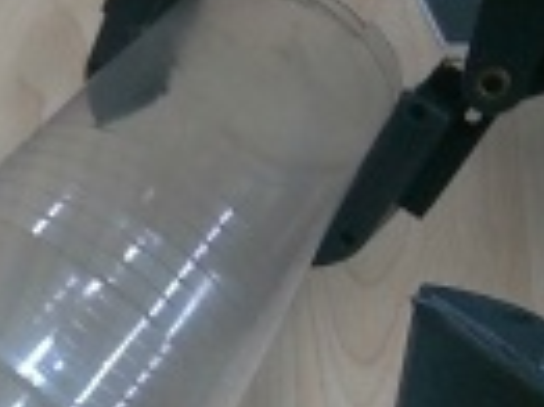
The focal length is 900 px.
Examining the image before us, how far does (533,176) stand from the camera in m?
0.327

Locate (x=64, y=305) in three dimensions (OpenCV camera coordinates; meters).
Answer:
(-0.028, 0.014, 0.121)

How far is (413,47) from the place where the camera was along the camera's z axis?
14.83 inches

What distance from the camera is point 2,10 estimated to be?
0.369 meters

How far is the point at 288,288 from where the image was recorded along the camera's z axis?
0.517 ft

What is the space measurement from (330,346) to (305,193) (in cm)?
11.3

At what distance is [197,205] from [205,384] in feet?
0.089

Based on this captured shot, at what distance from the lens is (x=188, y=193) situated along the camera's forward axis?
0.140m

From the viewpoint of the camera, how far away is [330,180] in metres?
0.164

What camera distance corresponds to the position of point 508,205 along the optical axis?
316 millimetres

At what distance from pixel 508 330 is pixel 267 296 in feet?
0.188

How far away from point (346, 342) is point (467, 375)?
6.69 inches

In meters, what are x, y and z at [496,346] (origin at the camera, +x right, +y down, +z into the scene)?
(0.021, 0.014, 0.094)

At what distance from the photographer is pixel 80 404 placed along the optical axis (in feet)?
0.381

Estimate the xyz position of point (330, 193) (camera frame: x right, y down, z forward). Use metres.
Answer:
(0.009, -0.001, 0.165)

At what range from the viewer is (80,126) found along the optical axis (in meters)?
0.146
